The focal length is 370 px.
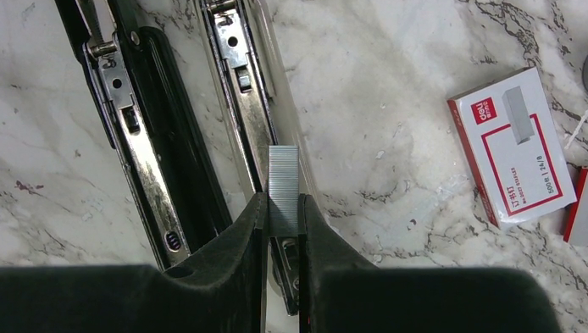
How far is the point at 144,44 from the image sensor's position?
0.532 feet

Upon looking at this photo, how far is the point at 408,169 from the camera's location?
18.3 centimetres

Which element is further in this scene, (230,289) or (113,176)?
(113,176)

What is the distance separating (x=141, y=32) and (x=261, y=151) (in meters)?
0.076

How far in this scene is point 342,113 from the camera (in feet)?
0.585

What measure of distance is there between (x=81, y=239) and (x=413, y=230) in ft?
0.571

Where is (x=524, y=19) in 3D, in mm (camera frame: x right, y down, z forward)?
(108, -69, 166)

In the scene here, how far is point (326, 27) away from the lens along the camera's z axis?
17.0 cm

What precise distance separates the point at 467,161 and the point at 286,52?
0.104 m

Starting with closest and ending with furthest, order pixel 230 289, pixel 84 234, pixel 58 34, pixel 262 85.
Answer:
pixel 230 289, pixel 262 85, pixel 58 34, pixel 84 234

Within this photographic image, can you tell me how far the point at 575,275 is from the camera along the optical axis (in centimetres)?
19.2

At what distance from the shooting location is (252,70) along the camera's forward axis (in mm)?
151

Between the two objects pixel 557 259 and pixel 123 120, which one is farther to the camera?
pixel 557 259

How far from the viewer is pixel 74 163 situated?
18.8cm

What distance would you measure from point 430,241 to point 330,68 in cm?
10.3

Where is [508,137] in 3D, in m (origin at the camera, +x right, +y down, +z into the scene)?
(0.100, -0.013, 0.168)

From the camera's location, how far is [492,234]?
0.188m

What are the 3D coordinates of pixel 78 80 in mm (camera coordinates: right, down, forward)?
(-106, -42, 180)

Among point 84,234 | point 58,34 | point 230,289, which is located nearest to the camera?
point 230,289

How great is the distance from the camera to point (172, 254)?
16.6 centimetres

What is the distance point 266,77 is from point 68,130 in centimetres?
10.6

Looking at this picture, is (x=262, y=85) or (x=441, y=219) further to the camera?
(x=441, y=219)
